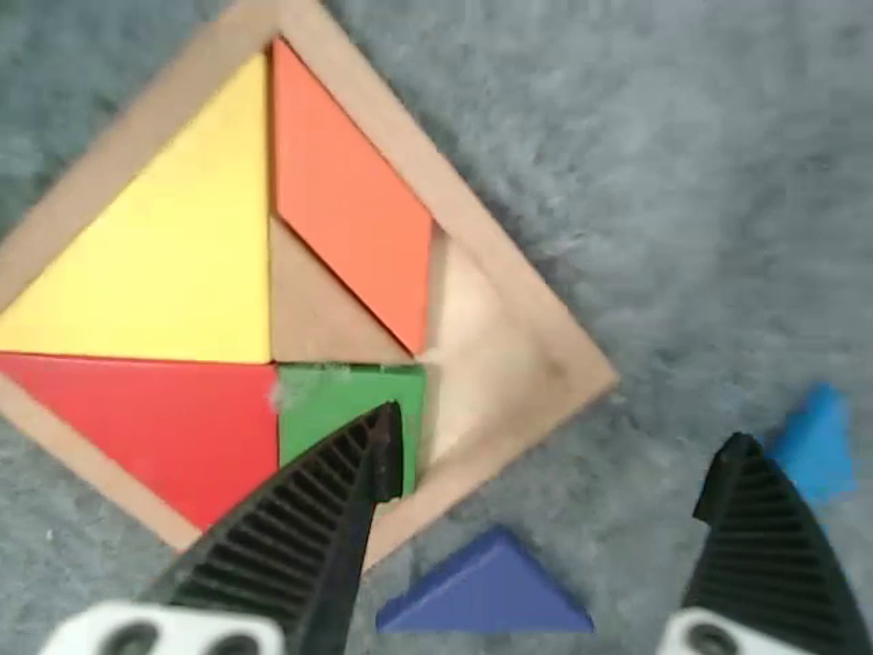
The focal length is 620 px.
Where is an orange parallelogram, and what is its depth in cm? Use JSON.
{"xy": [349, 206], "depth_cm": 15.3}
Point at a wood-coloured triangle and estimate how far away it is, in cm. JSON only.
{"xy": [321, 307], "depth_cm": 16.2}
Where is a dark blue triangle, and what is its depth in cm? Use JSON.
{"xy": [483, 594], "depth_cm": 19.1}
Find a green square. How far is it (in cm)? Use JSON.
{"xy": [341, 403], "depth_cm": 16.7}
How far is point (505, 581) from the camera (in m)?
0.190
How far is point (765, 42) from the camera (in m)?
0.154
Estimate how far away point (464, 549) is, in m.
0.192
